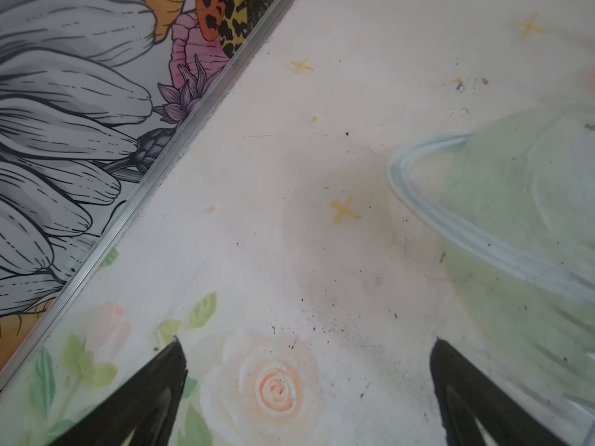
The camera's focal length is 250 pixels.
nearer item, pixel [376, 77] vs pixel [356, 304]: pixel [356, 304]
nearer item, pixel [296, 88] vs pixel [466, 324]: pixel [466, 324]
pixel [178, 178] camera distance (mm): 231
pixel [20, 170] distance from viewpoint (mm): 201
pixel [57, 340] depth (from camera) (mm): 222
